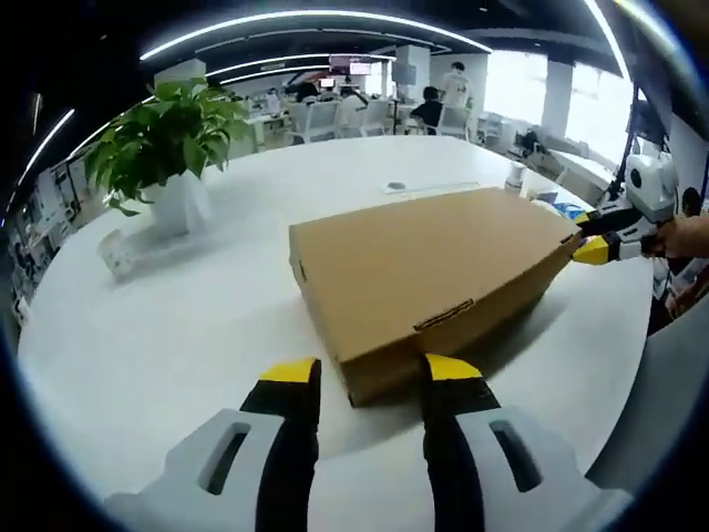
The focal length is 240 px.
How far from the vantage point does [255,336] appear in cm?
22.2

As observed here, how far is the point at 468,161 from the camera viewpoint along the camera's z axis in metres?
0.717

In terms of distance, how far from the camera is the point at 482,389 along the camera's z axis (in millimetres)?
73

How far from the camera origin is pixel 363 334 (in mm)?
114

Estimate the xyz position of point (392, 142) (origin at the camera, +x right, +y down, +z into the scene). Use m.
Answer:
(0.117, -0.477, 0.885)

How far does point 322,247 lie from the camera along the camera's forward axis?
0.591 ft

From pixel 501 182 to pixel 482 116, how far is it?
14.884 ft

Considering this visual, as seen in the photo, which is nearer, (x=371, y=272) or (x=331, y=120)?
(x=371, y=272)

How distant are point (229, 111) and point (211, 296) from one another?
1.264 feet

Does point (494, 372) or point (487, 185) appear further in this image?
point (487, 185)

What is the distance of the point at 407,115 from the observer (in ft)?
12.403

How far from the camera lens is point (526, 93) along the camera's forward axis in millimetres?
3193

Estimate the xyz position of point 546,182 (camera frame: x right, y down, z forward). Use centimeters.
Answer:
(68.0, -28.3, 64.8)

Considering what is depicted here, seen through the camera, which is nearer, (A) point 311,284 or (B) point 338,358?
(B) point 338,358

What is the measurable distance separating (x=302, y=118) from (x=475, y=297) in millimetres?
2591

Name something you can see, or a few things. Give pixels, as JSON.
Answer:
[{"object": "round white table", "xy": [166, 333]}]

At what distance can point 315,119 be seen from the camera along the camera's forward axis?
2.151m

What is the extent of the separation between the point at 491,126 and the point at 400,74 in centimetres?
227.3
